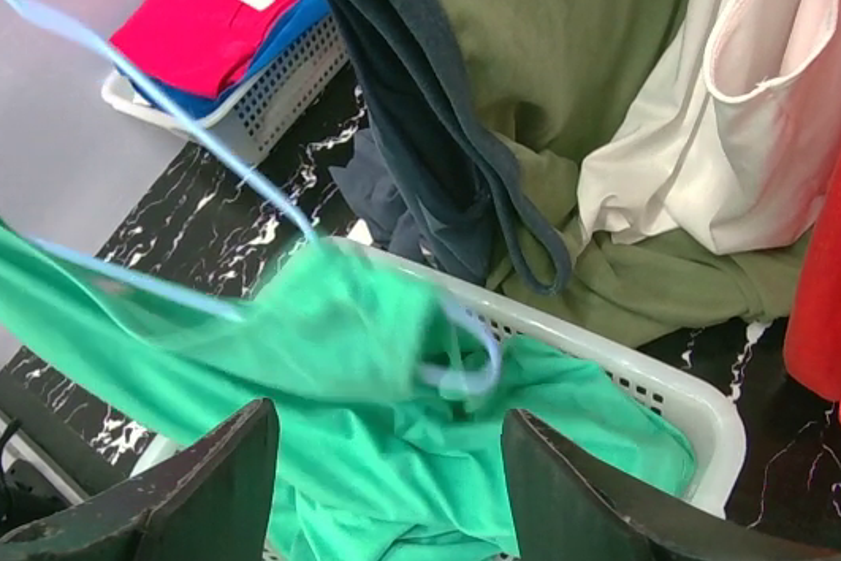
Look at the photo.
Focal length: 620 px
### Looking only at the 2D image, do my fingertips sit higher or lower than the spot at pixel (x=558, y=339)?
lower

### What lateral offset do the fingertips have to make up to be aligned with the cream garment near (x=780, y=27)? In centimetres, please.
right 15.7 centimeters

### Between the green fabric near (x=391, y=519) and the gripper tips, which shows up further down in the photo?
the green fabric near (x=391, y=519)

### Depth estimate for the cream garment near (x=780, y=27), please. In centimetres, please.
about 24.3 centimeters

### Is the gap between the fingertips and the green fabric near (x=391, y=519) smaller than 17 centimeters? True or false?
false

